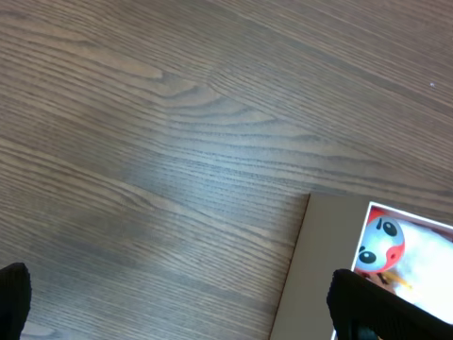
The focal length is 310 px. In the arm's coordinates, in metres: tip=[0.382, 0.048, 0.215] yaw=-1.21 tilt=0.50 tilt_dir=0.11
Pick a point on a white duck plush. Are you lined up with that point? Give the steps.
White duck plush: at (428, 268)
Going straight down, the gripper lands at: (150, 208)
Gap right in the image ≈ 0.264 m
Gap up in the image ≈ -0.053 m
Image right, in the arm's axes = (cos(yaw), sin(yaw)) = (cos(-1.21), sin(-1.21)) = (0.353, -0.936)
Image up, in the arm's axes = (-sin(yaw), cos(yaw)) = (0.936, 0.353)
Move = gap right * image right + gap up * image up = 0.264 * (0.353, -0.936) + (-0.053) * (0.936, 0.353) = (0.044, -0.266) m
Goal = tip + move = (0.382, 0.048) + (0.044, -0.266) = (0.426, -0.218) m
Distance to move = sqrt(0.044^2 + (-0.266)^2) = 0.270 m
Lined up (within 0.02 m)? 0.270 >= 0.02, so no
